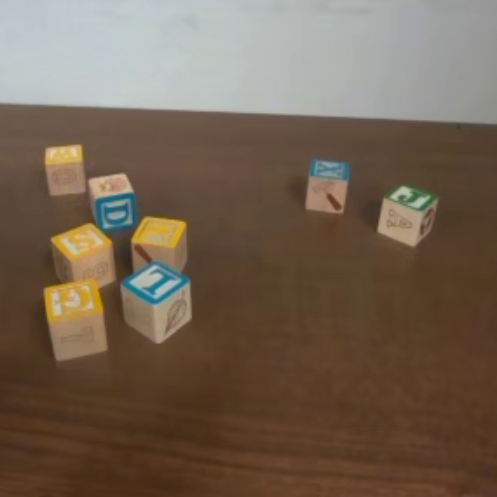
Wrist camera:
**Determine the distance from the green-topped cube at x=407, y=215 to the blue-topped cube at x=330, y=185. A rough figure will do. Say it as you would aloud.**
seven centimetres

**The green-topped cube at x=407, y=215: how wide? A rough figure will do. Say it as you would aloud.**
four centimetres

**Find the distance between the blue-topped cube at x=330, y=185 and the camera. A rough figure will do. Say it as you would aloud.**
forty-five centimetres

